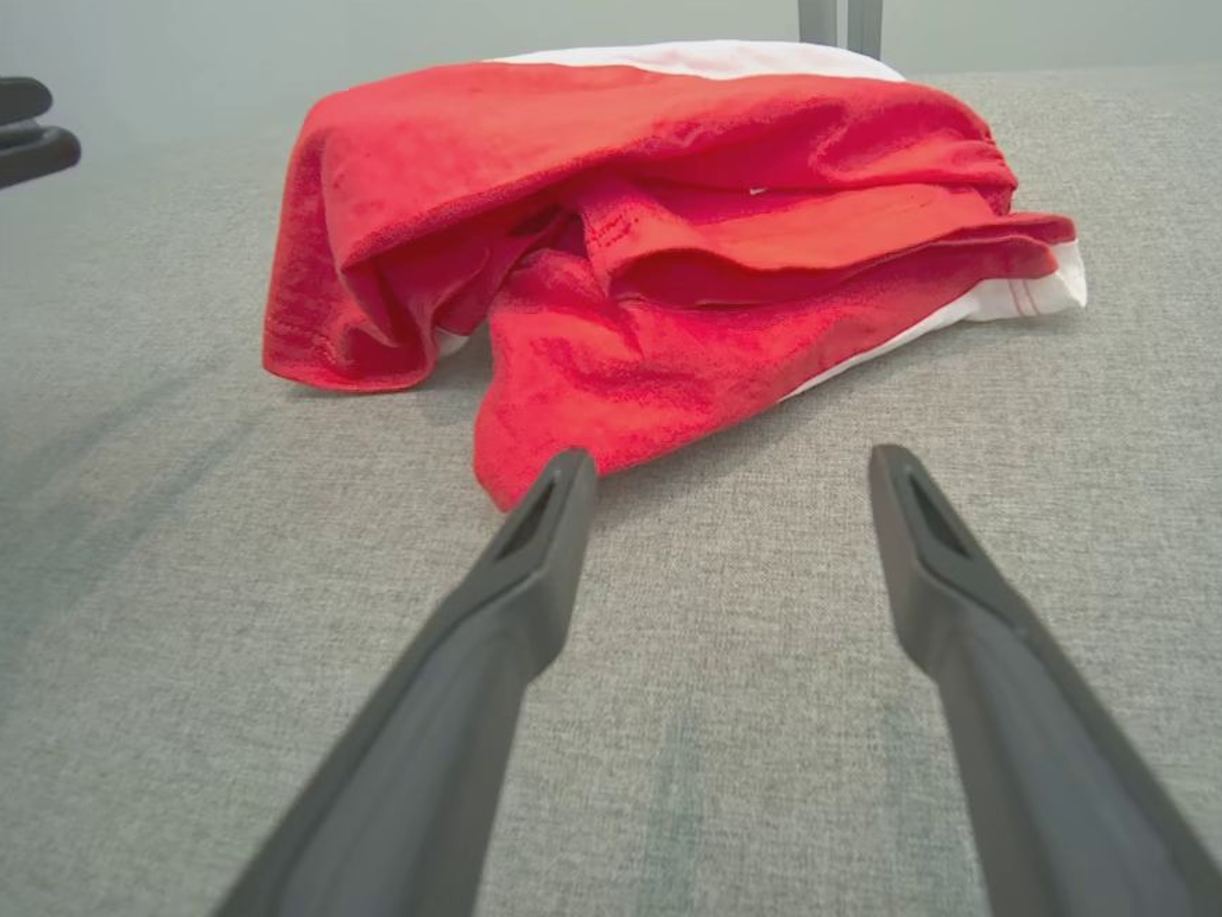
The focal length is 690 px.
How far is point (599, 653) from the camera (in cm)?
17.1
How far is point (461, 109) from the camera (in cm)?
19.4
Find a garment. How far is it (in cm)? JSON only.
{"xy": [650, 218], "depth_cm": 17.9}
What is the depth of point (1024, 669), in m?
0.070
